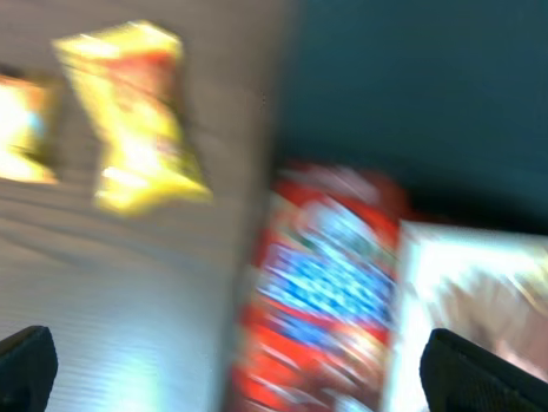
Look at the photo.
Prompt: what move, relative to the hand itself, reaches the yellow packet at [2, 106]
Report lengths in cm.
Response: 16 cm to the left, 2 cm up, 19 cm forward.

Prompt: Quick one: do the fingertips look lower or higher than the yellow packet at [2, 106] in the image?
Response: Lower.

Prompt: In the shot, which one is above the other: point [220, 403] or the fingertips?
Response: The fingertips.

